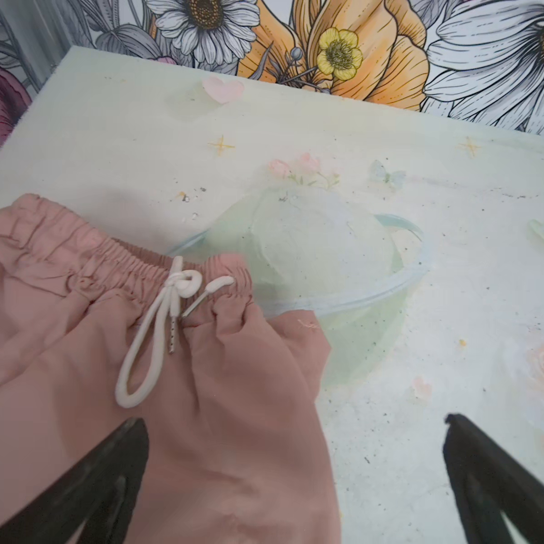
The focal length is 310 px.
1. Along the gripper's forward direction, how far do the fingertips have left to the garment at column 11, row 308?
Approx. 6.6 cm.
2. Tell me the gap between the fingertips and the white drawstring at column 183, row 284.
Approx. 12.0 cm.
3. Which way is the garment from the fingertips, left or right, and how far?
Left: 14.1 cm.
